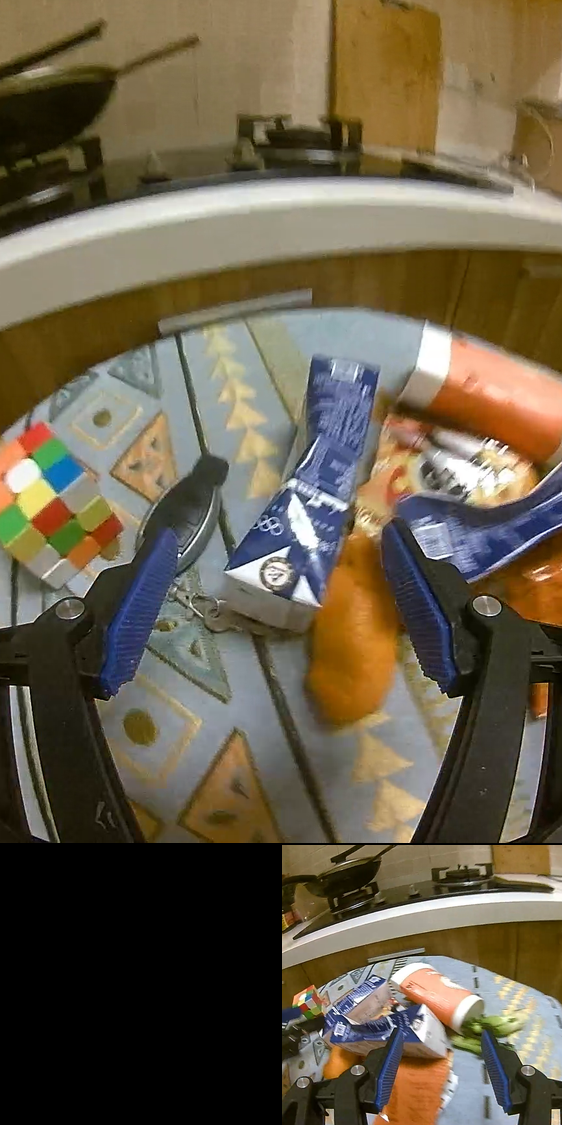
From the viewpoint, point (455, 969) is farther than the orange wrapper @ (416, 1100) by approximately 19.6 centimetres.
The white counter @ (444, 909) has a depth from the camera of 37.5 centimetres.
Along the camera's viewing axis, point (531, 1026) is 22.6 centimetres out.
